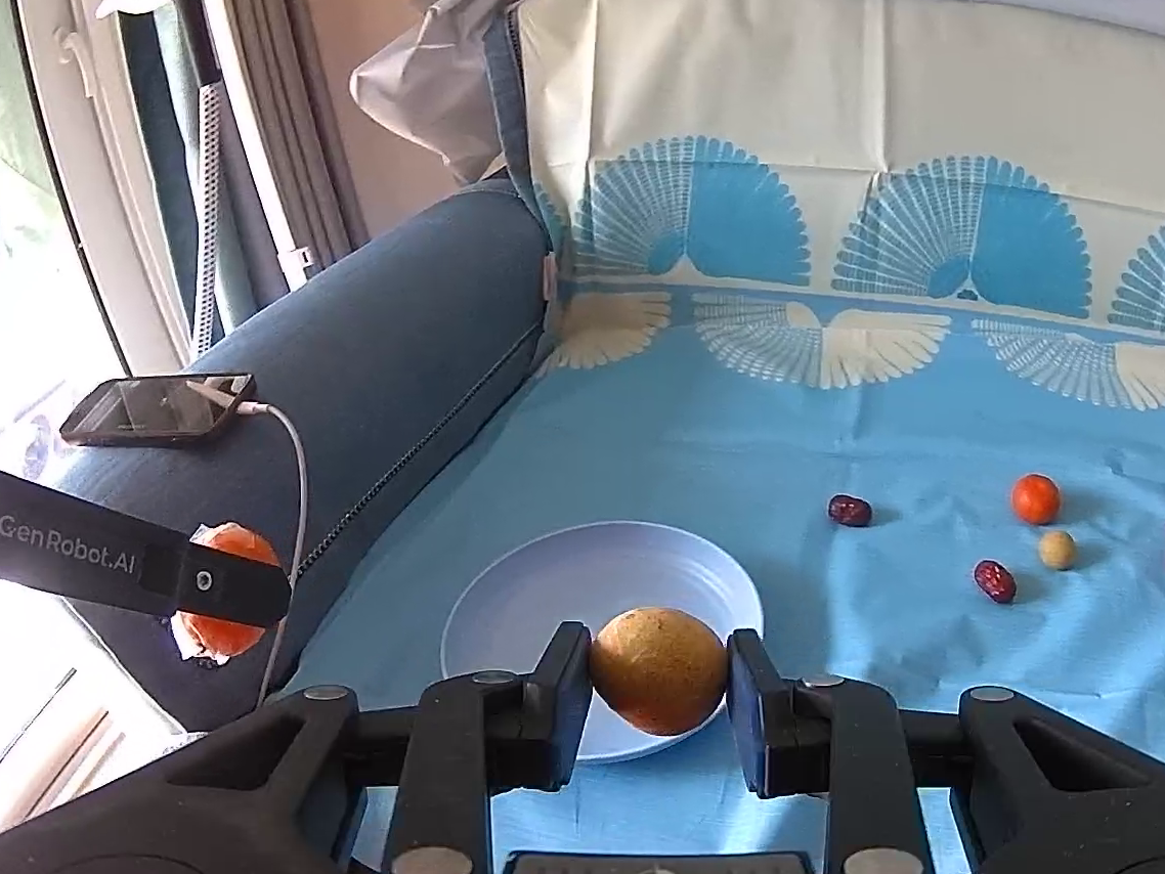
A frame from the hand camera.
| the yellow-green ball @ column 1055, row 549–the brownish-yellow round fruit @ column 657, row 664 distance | 42.7 centimetres |
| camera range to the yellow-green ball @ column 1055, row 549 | 46.0 centimetres |
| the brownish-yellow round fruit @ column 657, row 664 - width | 2.3 centimetres |
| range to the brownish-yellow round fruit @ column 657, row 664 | 12.4 centimetres |
